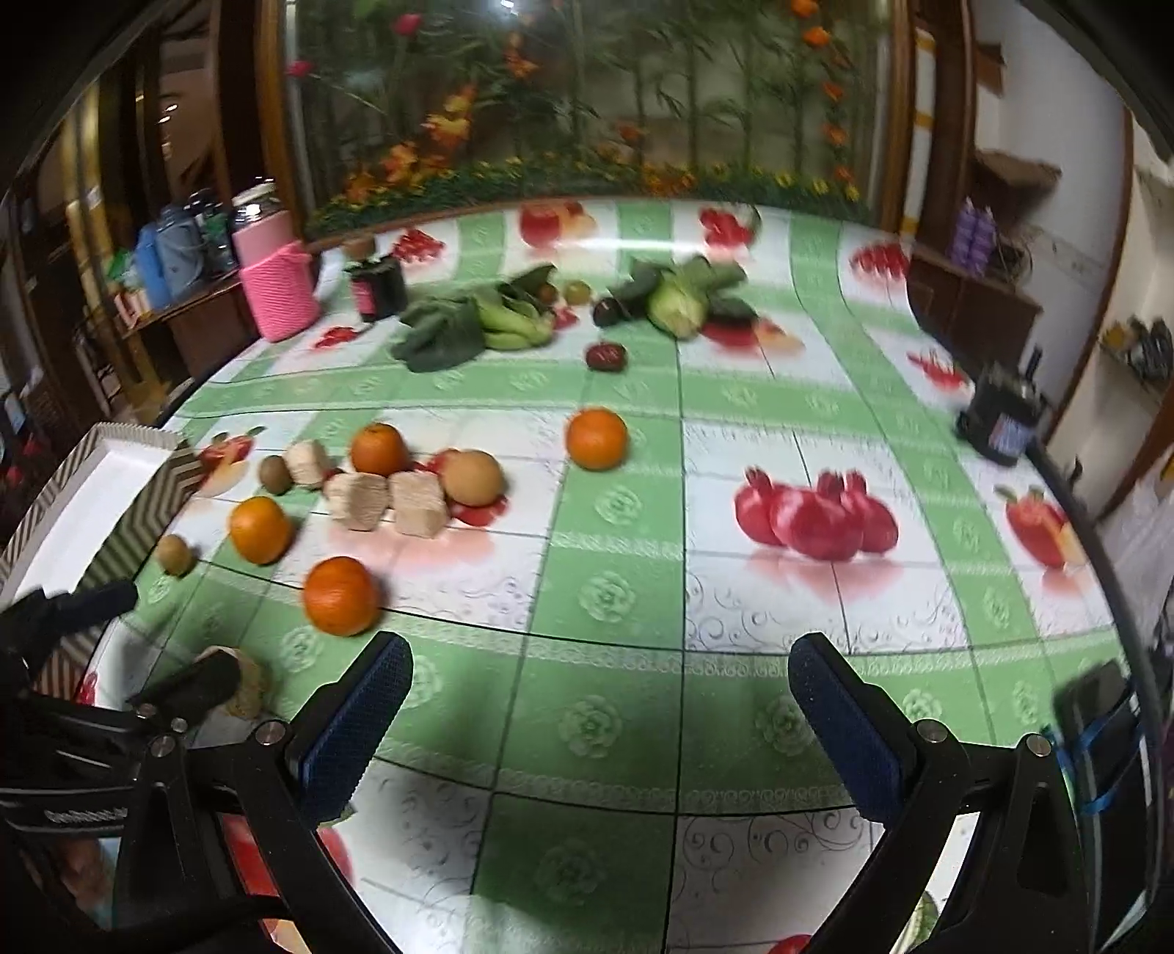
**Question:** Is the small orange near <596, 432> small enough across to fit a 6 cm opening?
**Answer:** yes

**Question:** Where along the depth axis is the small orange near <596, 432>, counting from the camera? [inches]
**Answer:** 8.2 in

